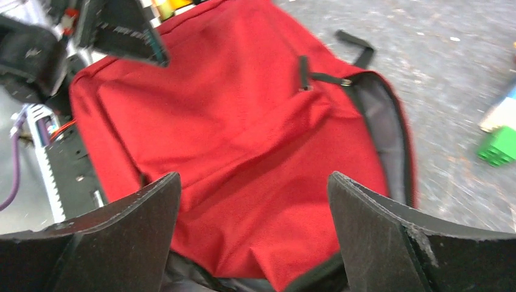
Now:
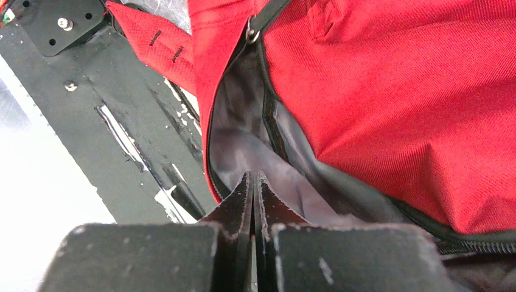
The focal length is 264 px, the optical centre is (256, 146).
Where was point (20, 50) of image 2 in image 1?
[59, 155]
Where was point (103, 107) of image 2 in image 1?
[96, 191]
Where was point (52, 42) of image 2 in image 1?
[77, 152]
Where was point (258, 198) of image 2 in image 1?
on the gripper
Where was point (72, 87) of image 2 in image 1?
[81, 178]
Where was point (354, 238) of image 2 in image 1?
on the gripper
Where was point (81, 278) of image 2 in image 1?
on the gripper
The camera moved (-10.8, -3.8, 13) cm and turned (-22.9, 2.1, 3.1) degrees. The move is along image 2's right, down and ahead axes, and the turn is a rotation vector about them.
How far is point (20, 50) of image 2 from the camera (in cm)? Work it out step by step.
Same point in image 1: (59, 155)
Lens distortion: small
Without the rotation = (59, 155) rotated by (22.9, -2.1, -3.1) degrees = (28, 56)
Parallax in x = 28 − 20 = 8 px, too small to triangulate
Depth ≈ 23.8 cm
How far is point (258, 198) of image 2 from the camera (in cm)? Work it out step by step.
Same point in image 1: it moves with the camera, so can't triangulate
Depth ≈ 10.2 cm
